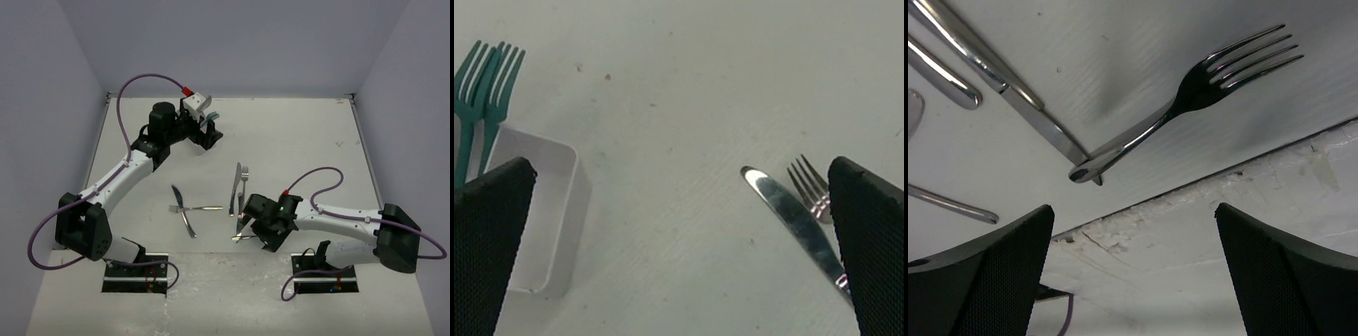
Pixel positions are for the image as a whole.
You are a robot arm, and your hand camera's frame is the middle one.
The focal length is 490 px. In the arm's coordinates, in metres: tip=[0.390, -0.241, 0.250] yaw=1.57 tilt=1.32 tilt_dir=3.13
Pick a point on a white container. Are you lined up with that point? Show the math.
White container: pixel (549, 200)
Going straight down, the gripper lands at: (675, 293)
Error right in the image: about -0.097 m
Error up in the image: about 0.066 m
Image right, in the arm's axes = (cos(yaw), sin(yaw)) = (cos(1.57), sin(1.57)) = (0.001, 1.000)
Image up, in the arm's axes = (-sin(yaw), cos(yaw)) = (-1.000, 0.001)
Move = error right * image right + error up * image up = -0.097 * (0.001, 1.000) + 0.066 * (-1.000, 0.001) = (-0.066, -0.097) m
New position = tip + move = (0.390, -0.241) + (-0.066, -0.097) = (0.324, -0.338) m
Distance to move = sqrt((-0.066)^2 + (-0.097)^2) = 0.117 m
Lined up (within 0.02 m)? 0.117 >= 0.02, so no
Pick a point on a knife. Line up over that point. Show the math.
Knife: pixel (794, 225)
Going straight down, the gripper lands at: (675, 293)
Error right in the image: about 0.092 m
Error up in the image: about 0.049 m
Image right, in the arm's axes = (cos(yaw), sin(yaw)) = (cos(1.57), sin(1.57)) = (0.001, 1.000)
Image up, in the arm's axes = (-sin(yaw), cos(yaw)) = (-1.000, 0.001)
Move = error right * image right + error up * image up = 0.092 * (0.001, 1.000) + 0.049 * (-1.000, 0.001) = (-0.049, 0.092) m
New position = tip + move = (0.390, -0.241) + (-0.049, 0.092) = (0.341, -0.149) m
Distance to move = sqrt((-0.049)^2 + 0.092^2) = 0.104 m
Already lined up (within 0.02 m)? 0.104 >= 0.02, so no
